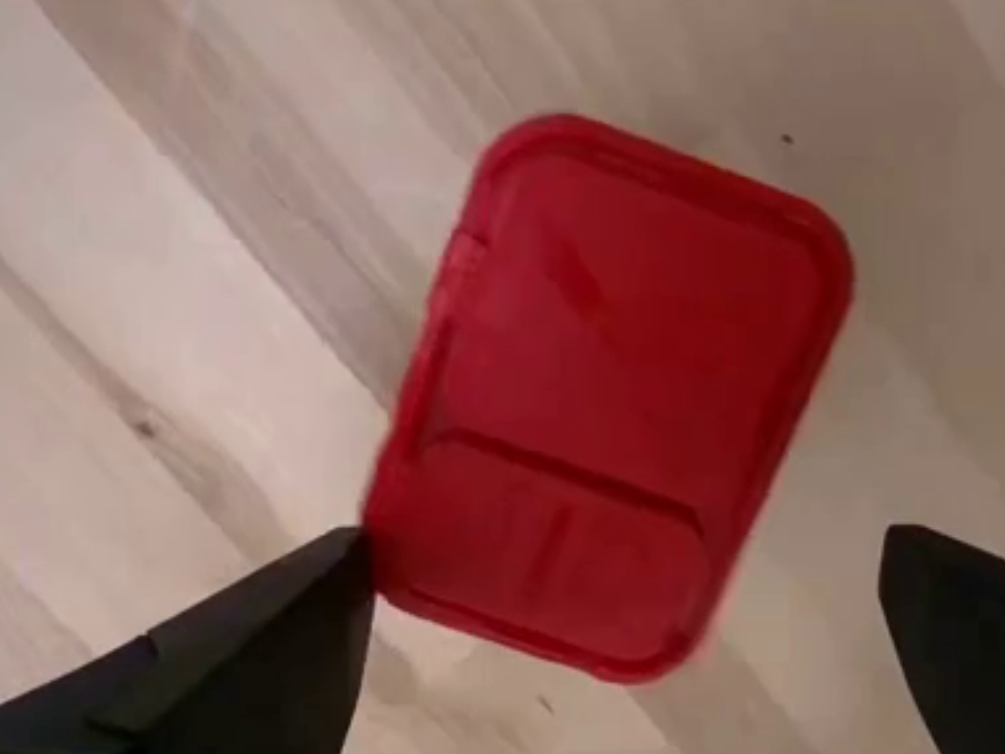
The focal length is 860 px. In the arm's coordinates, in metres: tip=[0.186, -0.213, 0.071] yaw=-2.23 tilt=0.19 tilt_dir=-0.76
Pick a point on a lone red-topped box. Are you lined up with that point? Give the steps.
Lone red-topped box: at (608, 394)
Spot straight below the gripper: (620, 576)
Offset right in the picture ~ -0.002 m
Offset up in the picture ~ 0.024 m
Picture right, in the arm's axes = (cos(yaw), sin(yaw)) = (cos(-2.23), sin(-2.23)) = (-0.612, -0.790)
Picture up, in the arm's axes = (-sin(yaw), cos(yaw)) = (0.790, -0.612)
Move = offset right * picture right + offset up * picture up = -0.002 * (-0.612, -0.790) + 0.024 * (0.790, -0.612) = (0.020, -0.013) m
Target = tip + move = (0.186, -0.213) + (0.020, -0.013) = (0.206, -0.226) m
Length of the move = sqrt(0.020**2 + (-0.013)**2) = 0.024 m
Lined up (within 0.02 m)? 0.024 >= 0.02, so no
